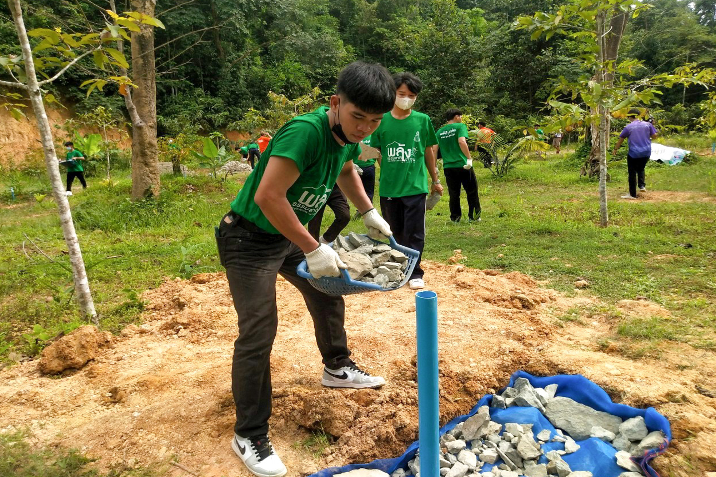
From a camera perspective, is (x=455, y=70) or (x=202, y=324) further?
(x=455, y=70)

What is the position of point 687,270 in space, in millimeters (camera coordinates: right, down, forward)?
(2944, 281, 3867)

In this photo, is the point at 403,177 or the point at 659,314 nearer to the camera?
the point at 659,314

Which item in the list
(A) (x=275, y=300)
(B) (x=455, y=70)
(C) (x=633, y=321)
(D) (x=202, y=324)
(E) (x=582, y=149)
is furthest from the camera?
(B) (x=455, y=70)

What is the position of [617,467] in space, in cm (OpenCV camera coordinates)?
(110, 97, 184)

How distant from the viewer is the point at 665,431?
190 centimetres

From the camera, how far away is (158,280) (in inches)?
175

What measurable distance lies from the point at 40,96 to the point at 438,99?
19883 mm

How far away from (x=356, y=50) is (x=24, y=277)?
33360 mm

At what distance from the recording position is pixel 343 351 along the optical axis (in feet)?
7.89

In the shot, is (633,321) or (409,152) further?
(409,152)

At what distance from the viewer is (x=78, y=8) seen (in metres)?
5.22

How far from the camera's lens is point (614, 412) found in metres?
2.12

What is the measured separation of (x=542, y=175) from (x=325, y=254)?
10194 mm

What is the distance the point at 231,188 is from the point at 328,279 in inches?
348

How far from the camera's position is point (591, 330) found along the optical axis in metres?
2.97

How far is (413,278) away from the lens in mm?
3882

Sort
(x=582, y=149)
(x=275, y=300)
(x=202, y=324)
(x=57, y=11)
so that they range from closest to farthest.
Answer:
(x=275, y=300), (x=202, y=324), (x=582, y=149), (x=57, y=11)

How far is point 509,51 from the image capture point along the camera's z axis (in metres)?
21.7

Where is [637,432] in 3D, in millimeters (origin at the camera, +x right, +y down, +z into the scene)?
(1270, 883, 1972)

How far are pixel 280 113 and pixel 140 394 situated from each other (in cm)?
1189

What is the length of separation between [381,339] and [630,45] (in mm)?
25862

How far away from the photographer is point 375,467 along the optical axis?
6.35 ft
